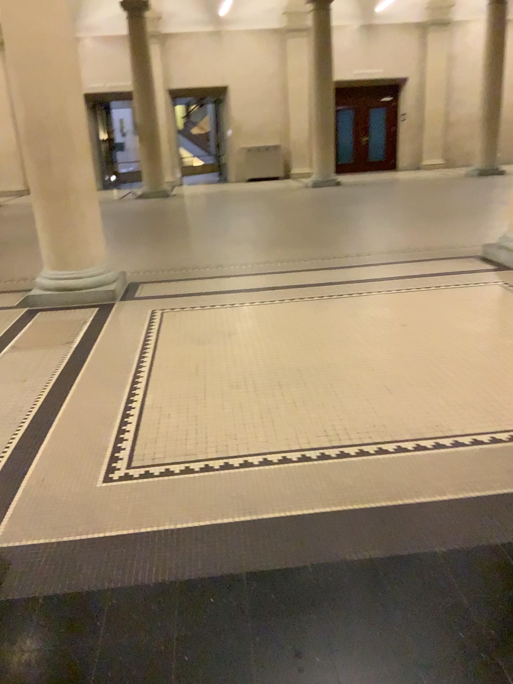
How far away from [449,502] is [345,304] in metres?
2.58

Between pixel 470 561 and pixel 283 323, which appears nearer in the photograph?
pixel 470 561

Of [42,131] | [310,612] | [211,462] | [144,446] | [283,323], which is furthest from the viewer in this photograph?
[42,131]

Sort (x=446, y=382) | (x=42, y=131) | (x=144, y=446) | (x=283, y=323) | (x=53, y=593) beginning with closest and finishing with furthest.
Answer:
(x=53, y=593) < (x=144, y=446) < (x=446, y=382) < (x=283, y=323) < (x=42, y=131)

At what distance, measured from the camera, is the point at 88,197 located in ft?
15.1

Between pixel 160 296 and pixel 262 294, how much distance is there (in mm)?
870

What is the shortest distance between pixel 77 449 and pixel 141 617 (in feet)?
3.48

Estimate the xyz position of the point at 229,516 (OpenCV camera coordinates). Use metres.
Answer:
(-0.09, 0.64, 2.01)

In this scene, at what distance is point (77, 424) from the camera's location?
8.89ft

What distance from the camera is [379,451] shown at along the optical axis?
234 centimetres

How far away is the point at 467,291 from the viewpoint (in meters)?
4.55

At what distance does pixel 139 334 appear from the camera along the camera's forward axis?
13.1 feet

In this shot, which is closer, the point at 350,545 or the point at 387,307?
the point at 350,545

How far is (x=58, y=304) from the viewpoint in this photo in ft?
15.6

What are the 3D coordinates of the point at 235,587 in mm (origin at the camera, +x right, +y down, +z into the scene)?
(-60, 748, 1678)

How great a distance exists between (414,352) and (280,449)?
1.33 metres

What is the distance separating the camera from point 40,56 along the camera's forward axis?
4.28 metres

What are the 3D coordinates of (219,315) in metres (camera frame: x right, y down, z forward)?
(-0.27, -0.14, 4.29)

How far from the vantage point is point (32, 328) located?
4195 mm

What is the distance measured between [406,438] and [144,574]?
1.24m

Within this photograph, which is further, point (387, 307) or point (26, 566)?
point (387, 307)

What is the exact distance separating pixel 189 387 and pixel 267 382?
1.37ft

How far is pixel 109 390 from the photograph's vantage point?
10.1ft
